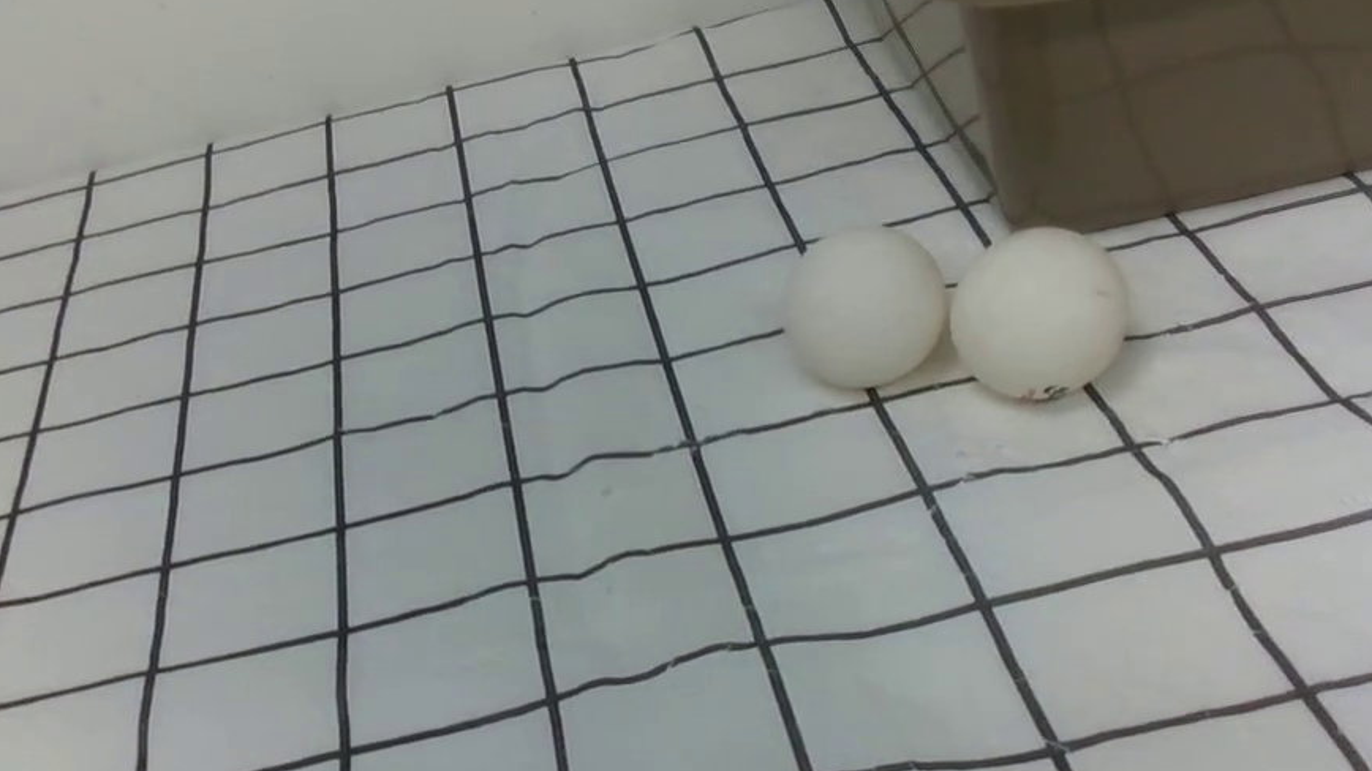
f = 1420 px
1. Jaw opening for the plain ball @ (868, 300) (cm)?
3.9 centimeters.
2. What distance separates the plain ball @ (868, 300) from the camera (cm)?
35.4 centimeters.
